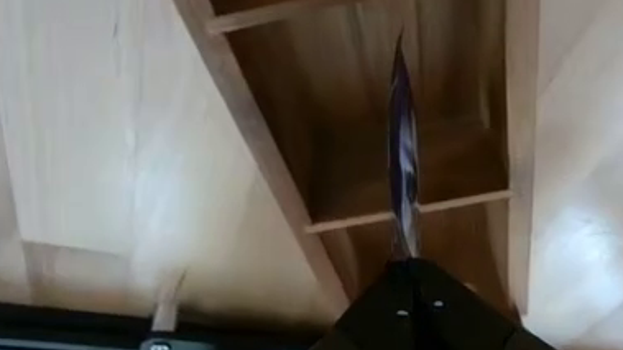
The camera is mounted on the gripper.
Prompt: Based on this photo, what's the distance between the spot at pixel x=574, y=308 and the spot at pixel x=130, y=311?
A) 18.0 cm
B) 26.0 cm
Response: B) 26.0 cm

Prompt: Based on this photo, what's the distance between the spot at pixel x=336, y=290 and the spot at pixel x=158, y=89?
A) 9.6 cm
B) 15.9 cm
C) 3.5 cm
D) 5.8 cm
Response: A) 9.6 cm

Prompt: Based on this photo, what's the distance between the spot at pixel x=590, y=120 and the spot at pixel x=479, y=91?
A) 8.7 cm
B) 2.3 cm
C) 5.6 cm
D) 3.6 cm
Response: C) 5.6 cm

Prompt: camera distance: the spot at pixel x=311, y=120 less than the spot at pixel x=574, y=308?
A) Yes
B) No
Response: A) Yes

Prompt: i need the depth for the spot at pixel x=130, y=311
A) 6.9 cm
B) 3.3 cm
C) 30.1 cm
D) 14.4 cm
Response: C) 30.1 cm

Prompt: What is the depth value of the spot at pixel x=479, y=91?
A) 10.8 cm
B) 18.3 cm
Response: B) 18.3 cm

